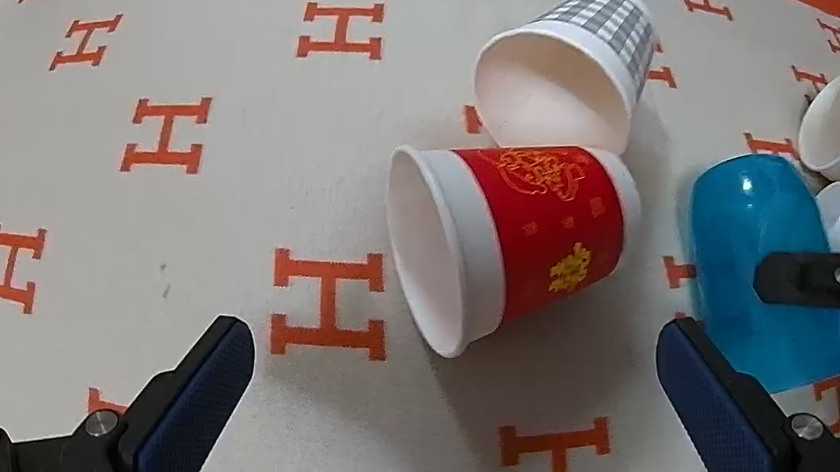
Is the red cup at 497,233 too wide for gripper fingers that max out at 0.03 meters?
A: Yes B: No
A
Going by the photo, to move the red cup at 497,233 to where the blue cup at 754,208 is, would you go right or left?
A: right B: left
A
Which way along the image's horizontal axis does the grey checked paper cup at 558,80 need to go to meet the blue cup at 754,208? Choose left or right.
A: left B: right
B
